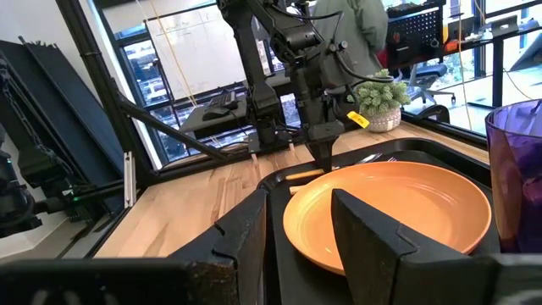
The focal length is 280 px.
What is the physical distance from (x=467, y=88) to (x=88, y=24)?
3976 millimetres

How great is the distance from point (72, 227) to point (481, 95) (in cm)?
477.7

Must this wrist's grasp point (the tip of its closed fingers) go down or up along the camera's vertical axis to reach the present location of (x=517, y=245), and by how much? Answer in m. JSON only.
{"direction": "down", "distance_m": 0.055}

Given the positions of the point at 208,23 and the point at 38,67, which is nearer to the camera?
the point at 38,67

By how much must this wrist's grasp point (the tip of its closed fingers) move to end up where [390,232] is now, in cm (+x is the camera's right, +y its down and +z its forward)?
(1.9, 0.1, -4.0)

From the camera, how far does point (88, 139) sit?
2729 mm

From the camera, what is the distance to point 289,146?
77.3cm

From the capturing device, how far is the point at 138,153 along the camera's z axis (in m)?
0.73

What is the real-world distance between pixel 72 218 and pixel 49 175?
2.85 meters

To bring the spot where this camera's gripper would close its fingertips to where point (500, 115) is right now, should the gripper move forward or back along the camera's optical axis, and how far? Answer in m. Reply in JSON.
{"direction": "forward", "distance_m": 0.115}

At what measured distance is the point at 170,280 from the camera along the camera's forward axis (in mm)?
35

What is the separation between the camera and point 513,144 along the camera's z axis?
0.18m

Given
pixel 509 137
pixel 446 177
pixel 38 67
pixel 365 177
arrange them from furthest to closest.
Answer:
1. pixel 38 67
2. pixel 365 177
3. pixel 446 177
4. pixel 509 137

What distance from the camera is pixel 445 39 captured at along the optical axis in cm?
241.2

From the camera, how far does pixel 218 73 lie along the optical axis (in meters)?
3.18

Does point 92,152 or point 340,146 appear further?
point 92,152

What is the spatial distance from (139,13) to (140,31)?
18.1cm

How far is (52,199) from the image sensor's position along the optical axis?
2.474 feet

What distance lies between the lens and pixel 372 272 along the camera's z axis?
0.233 feet

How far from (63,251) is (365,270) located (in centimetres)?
302.2

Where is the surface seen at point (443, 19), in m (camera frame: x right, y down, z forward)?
(1.442, -1.153, 2.336)

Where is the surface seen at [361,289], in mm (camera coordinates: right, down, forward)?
(25, 39, 78)

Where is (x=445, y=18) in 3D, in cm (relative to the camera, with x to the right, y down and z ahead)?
(151.7, -121.1, 242.1)

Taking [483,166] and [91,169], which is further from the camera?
[91,169]

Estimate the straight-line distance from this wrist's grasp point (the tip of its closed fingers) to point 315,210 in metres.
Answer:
0.33

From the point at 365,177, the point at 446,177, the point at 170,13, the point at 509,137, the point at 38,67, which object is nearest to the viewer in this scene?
the point at 509,137

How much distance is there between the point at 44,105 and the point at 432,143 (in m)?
2.99
